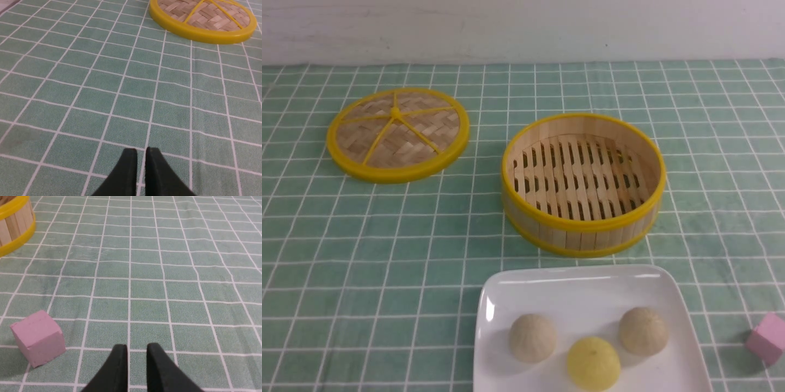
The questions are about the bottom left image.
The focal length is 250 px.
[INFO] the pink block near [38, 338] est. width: 4.3 cm
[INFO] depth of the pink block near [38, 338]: 22.1 cm
